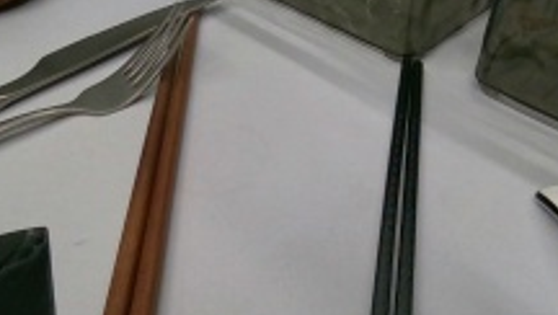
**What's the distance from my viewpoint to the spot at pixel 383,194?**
Maybe 0.196m.

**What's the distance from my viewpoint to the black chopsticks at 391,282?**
Maybe 0.169m.

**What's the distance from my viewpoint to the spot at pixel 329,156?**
Maybe 0.212m.

